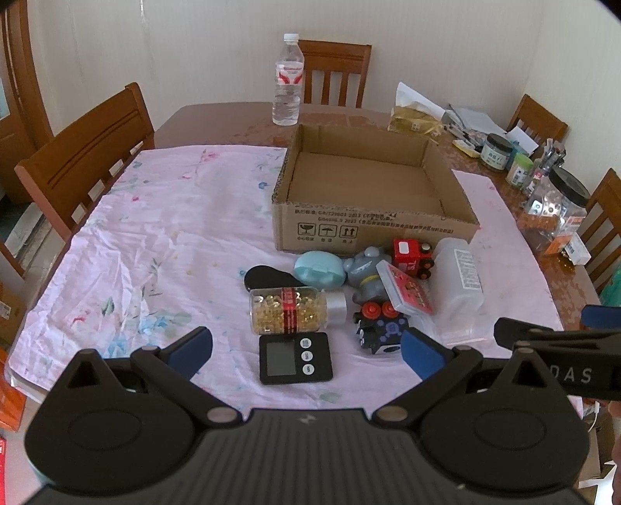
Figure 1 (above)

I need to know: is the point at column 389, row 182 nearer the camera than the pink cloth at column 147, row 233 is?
No.
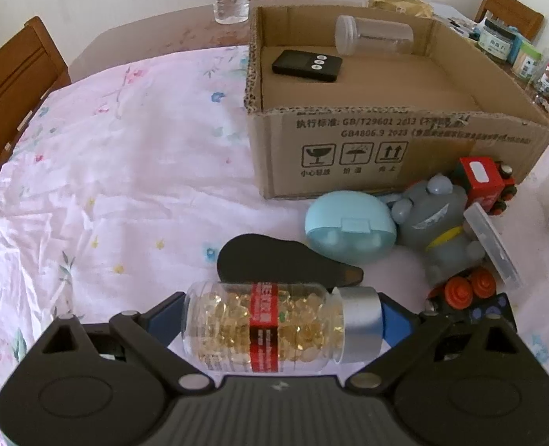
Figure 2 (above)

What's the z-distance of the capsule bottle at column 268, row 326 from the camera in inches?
4.5 in.
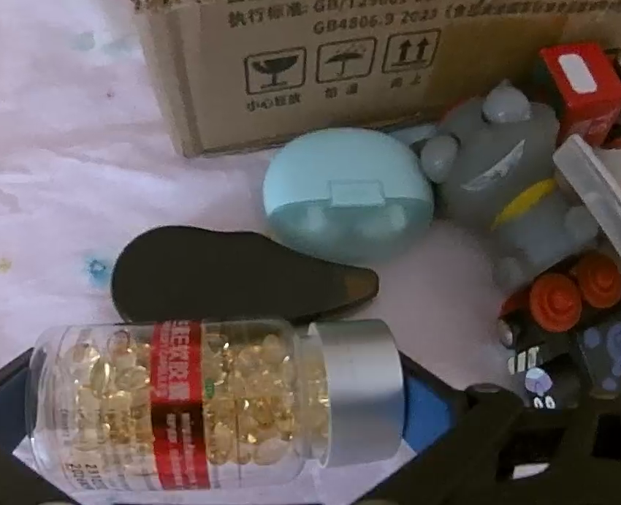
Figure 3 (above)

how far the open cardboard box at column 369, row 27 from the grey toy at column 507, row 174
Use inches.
2.5 in.
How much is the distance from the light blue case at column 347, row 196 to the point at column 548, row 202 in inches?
2.6 in.
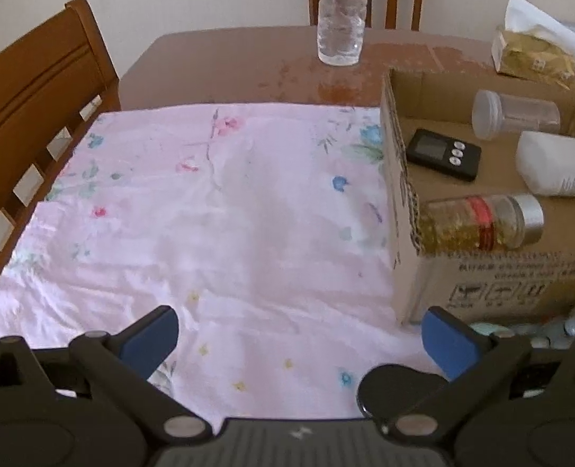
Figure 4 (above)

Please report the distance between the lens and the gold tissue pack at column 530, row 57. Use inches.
18.3 in.
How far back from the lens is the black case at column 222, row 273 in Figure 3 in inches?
6.8 in.
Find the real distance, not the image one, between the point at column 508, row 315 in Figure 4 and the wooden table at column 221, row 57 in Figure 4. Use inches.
20.2 in.
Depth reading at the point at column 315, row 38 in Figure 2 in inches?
12.5 in.
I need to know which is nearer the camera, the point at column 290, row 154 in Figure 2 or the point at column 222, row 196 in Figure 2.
The point at column 290, row 154 in Figure 2.
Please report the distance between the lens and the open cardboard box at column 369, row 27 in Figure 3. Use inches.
6.3 in.
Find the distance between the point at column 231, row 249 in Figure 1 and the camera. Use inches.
14.1 in.
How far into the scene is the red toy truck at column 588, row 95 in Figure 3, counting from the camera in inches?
6.9 in.
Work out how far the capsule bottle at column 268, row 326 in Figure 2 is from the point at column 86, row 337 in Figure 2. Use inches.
2.8 in.
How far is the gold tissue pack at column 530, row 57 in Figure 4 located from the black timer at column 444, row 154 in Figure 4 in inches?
12.5 in.
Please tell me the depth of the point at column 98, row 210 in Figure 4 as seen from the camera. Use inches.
13.1 in.
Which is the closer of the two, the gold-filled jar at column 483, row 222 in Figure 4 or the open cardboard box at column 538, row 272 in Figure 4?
The open cardboard box.
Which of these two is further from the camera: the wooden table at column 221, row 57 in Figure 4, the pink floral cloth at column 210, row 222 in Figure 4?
The wooden table.
